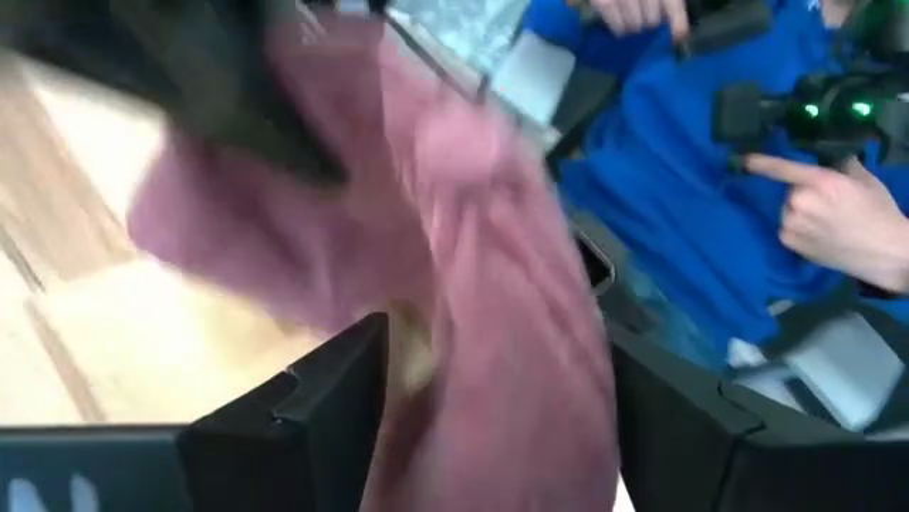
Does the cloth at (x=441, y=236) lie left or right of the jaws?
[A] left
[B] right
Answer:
[A] left
